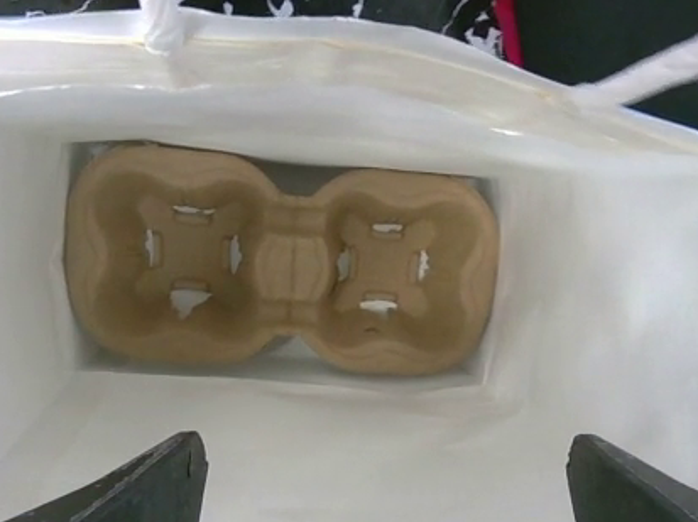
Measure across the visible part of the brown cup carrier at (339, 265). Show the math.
True size ≈ 21.2 cm
Endpoints: (67, 247), (493, 276)
Size in pixels = √((493 - 67)² + (276 - 247)²) = 427 px
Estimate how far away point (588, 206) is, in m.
0.242
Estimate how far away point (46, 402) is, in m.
0.287
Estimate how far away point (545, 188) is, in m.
0.285
